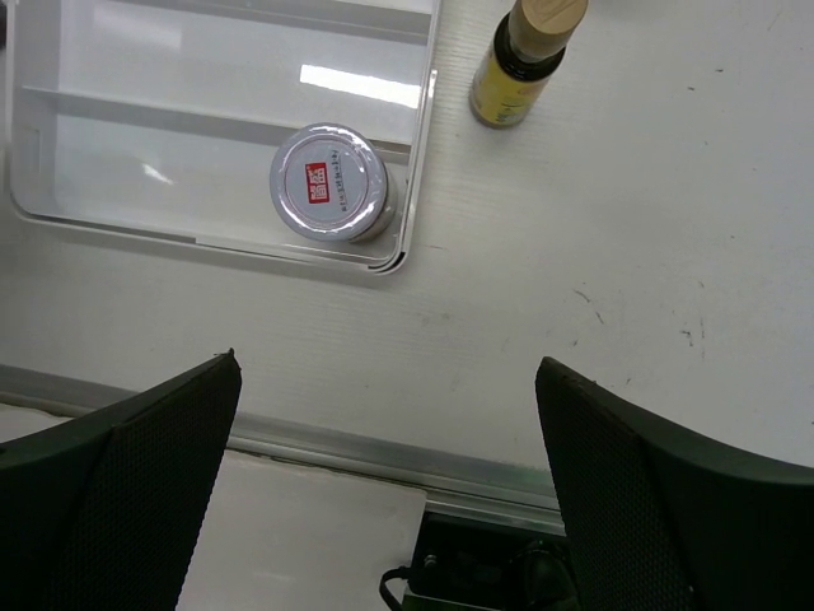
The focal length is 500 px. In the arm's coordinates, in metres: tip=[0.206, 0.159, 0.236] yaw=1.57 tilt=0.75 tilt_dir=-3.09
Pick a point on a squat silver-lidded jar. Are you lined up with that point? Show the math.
Squat silver-lidded jar: at (328, 181)
Going straight down, the gripper lands at: (414, 293)
Gap right in the picture ≈ -0.042 m
Gap up in the picture ≈ 0.069 m
Picture right, in the arm's axes = (cos(yaw), sin(yaw)) = (cos(1.57), sin(1.57)) = (0.001, 1.000)
Picture up, in the arm's axes = (-sin(yaw), cos(yaw)) = (-1.000, 0.001)
Move = gap right · picture right + gap up · picture up = -0.042 · (0.001, 1.000) + 0.069 · (-1.000, 0.001) = (-0.069, -0.042) m
Target = tip + move = (0.206, 0.159) + (-0.069, -0.042) = (0.137, 0.117) m
Length of the move = √((-0.069)² + (-0.042)²) = 0.081 m
Lined up (within 0.02 m)? 0.081 ≥ 0.02, so no
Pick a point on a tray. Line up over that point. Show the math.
Tray: at (157, 107)
Going straight down, the gripper lands at: (414, 293)
Gap right in the picture ≈ -0.185 m
Gap up in the picture ≈ 0.133 m
Picture right, in the arm's axes = (cos(yaw), sin(yaw)) = (cos(1.57), sin(1.57)) = (0.001, 1.000)
Picture up, in the arm's axes = (-sin(yaw), cos(yaw)) = (-1.000, 0.001)
Move = gap right · picture right + gap up · picture up = -0.185 · (0.001, 1.000) + 0.133 · (-1.000, 0.001) = (-0.133, -0.185) m
Target = tip + move = (0.206, 0.159) + (-0.133, -0.185) = (0.073, -0.026) m
Length of the move = √((-0.133)² + (-0.185)²) = 0.228 m
Lined up before moving (within 0.02 m)? 0.228 ≥ 0.02, so no
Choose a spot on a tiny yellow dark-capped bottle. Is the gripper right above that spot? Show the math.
Tiny yellow dark-capped bottle: at (527, 51)
Going straight down, the gripper lands at: (414, 293)
Gap right in the picture ≈ 0.055 m
Gap up in the picture ≈ 0.123 m
Picture right, in the arm's axes = (cos(yaw), sin(yaw)) = (cos(1.57), sin(1.57)) = (0.001, 1.000)
Picture up, in the arm's axes = (-sin(yaw), cos(yaw)) = (-1.000, 0.001)
Move = gap right · picture right + gap up · picture up = 0.055 · (0.001, 1.000) + 0.123 · (-1.000, 0.001) = (-0.123, 0.055) m
Target = tip + move = (0.206, 0.159) + (-0.123, 0.055) = (0.083, 0.214) m
Length of the move = √((-0.123)² + 0.055²) = 0.135 m
Lined up (within 0.02 m)? 0.135 ≥ 0.02, so no
